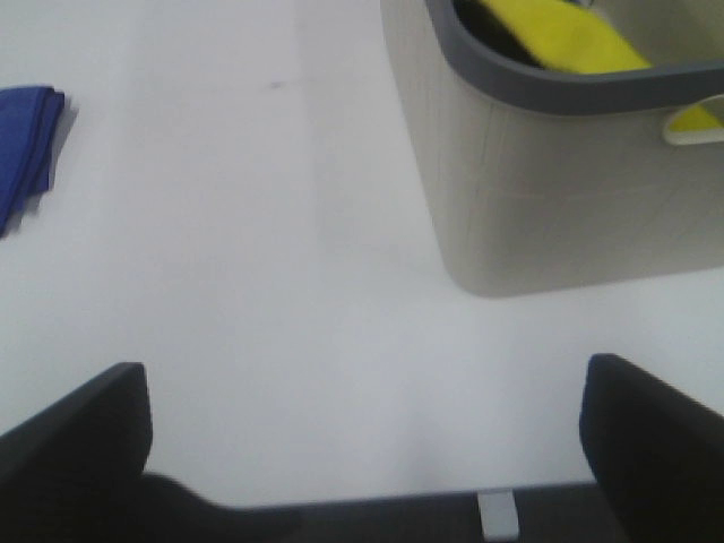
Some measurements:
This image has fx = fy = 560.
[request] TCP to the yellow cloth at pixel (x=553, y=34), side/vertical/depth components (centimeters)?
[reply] That's 11.6 centimeters right, 7.2 centimeters up and 24.9 centimeters forward.
